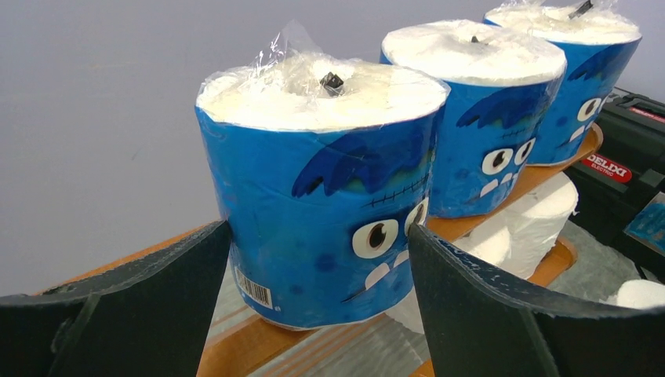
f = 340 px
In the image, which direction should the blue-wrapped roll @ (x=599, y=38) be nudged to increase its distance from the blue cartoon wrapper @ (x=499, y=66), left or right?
Right.
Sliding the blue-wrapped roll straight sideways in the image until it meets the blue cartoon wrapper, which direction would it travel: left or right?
Left.
